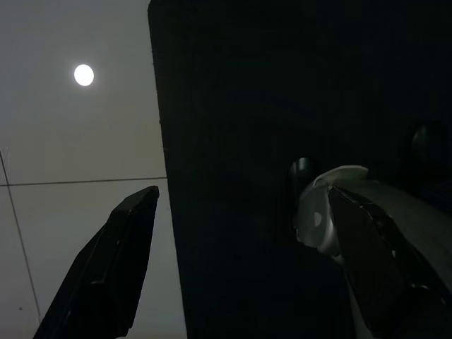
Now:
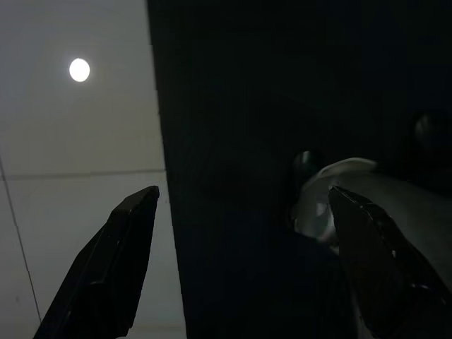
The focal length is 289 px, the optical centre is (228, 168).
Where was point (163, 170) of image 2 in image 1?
[164, 177]
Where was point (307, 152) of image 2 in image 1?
[303, 160]
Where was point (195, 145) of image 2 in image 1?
[195, 151]
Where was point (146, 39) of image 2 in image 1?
[148, 48]
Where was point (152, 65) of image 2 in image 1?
[154, 73]
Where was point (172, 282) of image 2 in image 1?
[171, 287]
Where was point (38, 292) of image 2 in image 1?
[39, 296]
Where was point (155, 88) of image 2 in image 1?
[157, 96]
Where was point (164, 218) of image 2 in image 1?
[164, 224]
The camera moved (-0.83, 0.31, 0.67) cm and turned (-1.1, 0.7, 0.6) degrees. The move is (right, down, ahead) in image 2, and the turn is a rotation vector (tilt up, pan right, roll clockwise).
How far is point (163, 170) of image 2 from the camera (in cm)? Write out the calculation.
Match in image 1: (164, 177)
Lens distortion: small
Corrected for the turn = (164, 177) rotated by (1.1, -0.7, -0.6) degrees = (160, 172)
Parallax in x = 160 - 163 = -3 px, too small to triangulate
Estimated depth: about 63.7 cm
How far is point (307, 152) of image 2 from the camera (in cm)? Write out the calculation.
Match in image 1: (303, 160)
Lens distortion: small
Corrected for the turn = (303, 160) rotated by (1.1, -0.7, -0.6) degrees = (299, 154)
Parallax in x = 299 - 307 = -8 px, too small to triangulate
Estimated depth: about 58.3 cm
